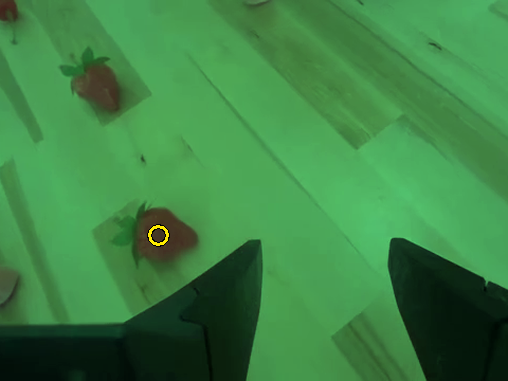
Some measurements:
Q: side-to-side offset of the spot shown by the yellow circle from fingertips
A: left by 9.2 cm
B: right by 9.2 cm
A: A
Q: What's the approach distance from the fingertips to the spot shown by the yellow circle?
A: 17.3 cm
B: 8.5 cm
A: B
